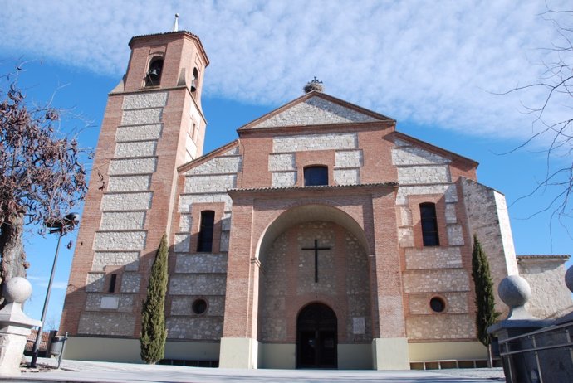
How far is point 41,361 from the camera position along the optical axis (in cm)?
1223

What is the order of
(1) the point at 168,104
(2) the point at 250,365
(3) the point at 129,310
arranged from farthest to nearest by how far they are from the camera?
(1) the point at 168,104 → (3) the point at 129,310 → (2) the point at 250,365

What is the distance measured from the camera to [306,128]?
18781mm

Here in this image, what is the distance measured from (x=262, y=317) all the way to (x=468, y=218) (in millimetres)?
8605

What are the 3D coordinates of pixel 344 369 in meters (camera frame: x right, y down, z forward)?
(1.96, 6.06, 14.91)

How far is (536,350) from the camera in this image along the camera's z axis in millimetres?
4984

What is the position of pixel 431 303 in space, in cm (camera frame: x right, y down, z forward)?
(515, 400, 1558)

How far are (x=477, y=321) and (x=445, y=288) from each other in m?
1.57

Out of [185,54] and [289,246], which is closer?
[289,246]

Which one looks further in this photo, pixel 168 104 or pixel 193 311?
pixel 168 104

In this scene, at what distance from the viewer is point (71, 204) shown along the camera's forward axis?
31.0 ft

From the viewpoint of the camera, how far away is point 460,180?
56.3 ft

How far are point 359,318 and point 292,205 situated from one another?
475cm

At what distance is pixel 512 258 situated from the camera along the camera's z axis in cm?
1562

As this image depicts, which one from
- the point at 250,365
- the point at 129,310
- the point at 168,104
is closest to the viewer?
the point at 250,365

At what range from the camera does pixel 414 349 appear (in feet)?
49.1

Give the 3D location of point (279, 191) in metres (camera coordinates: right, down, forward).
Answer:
(-0.26, -0.02, 16.16)

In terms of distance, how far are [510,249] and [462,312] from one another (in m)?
2.92

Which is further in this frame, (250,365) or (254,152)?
(254,152)

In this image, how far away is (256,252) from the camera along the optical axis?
1549 centimetres

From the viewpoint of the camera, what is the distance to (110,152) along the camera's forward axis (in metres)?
20.2

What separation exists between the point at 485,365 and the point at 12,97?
15.2m

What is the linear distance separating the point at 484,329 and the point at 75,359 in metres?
14.4
